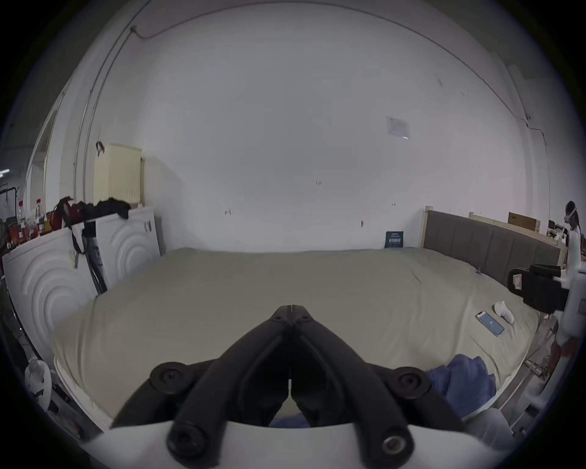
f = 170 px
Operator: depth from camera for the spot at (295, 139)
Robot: 107.3cm
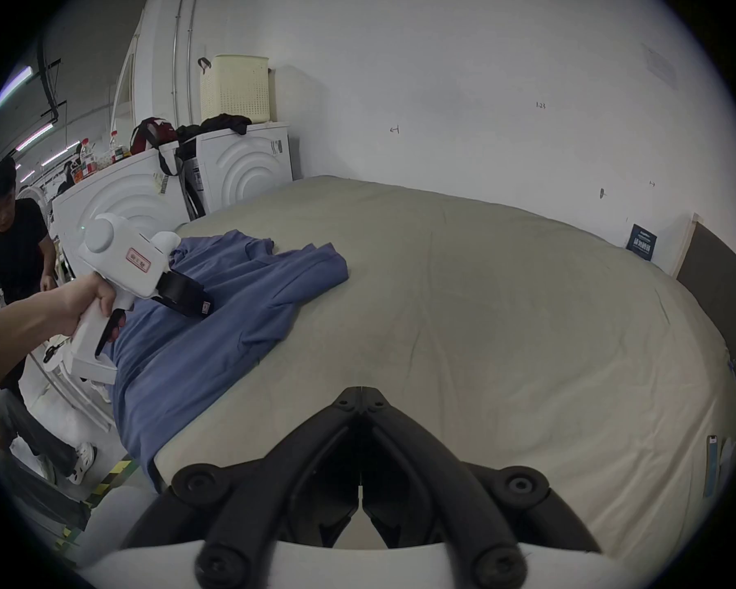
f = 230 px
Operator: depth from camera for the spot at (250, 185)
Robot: 96.5cm
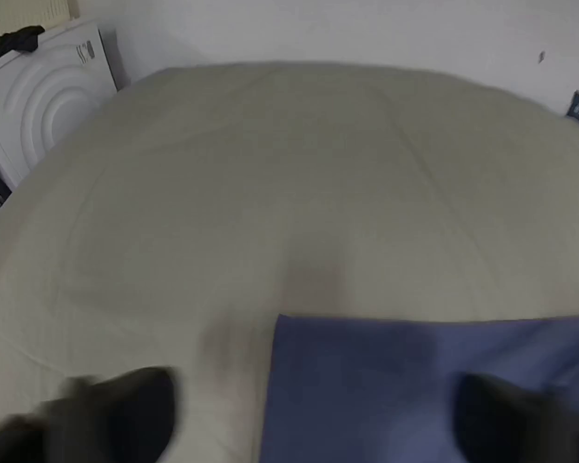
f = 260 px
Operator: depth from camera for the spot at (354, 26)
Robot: 65.8cm
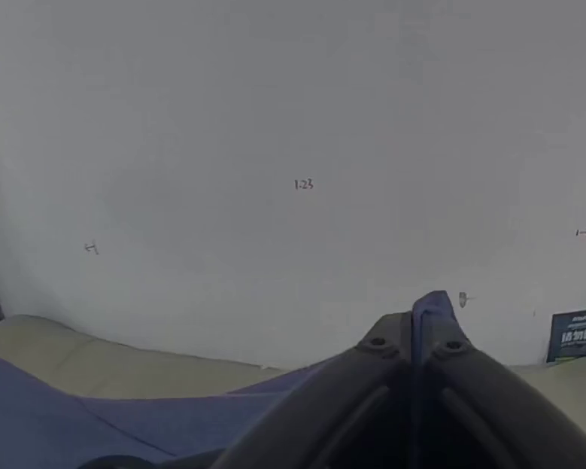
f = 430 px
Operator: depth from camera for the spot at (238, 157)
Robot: 91.8cm
